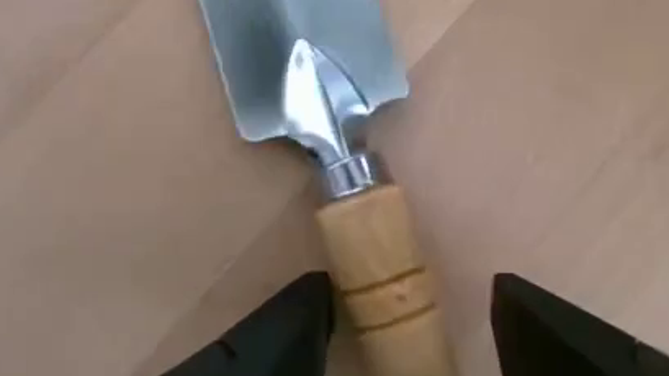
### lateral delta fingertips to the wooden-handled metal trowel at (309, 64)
0.8 inches to the left

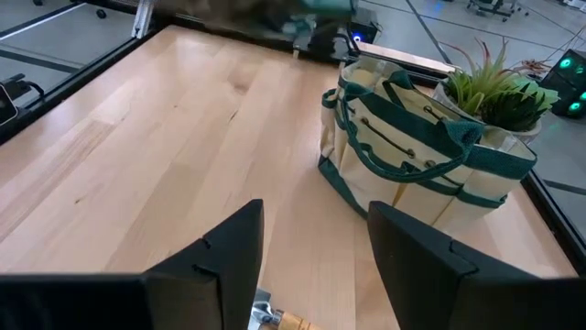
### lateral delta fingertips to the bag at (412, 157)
4.0 inches to the right

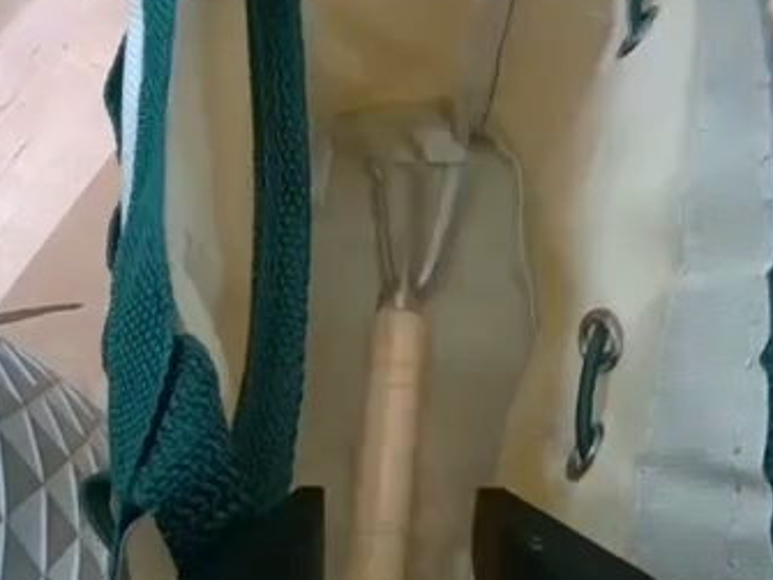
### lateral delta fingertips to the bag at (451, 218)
0.8 inches to the right

